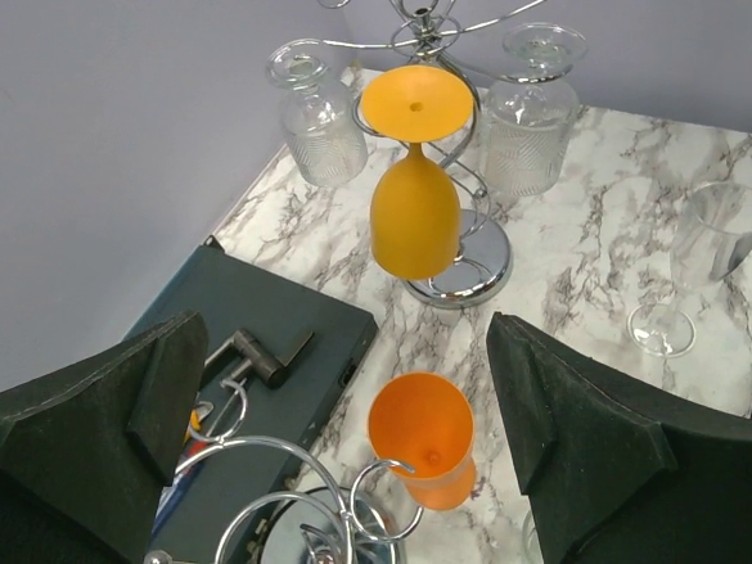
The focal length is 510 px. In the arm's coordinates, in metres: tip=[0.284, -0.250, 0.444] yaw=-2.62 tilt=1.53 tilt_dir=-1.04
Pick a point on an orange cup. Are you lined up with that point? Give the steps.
Orange cup: pixel (422, 425)
Spot straight below the gripper: (454, 546)
Gap right in the image: about -0.014 m
Gap up in the image: about 0.086 m
Image right, in the arm's axes = (cos(yaw), sin(yaw)) = (cos(-2.62), sin(-2.62)) = (-0.867, -0.498)
Image up, in the arm's axes = (-sin(yaw), cos(yaw)) = (0.498, -0.867)
Move = gap right * image right + gap up * image up = -0.014 * (-0.867, -0.498) + 0.086 * (0.498, -0.867) = (0.055, -0.068) m
Target = tip + move = (0.284, -0.250) + (0.055, -0.068) = (0.339, -0.318) m
Length of the move = sqrt(0.055^2 + (-0.068)^2) = 0.087 m
Lined up (within 0.02 m)? 0.087 >= 0.02, so no
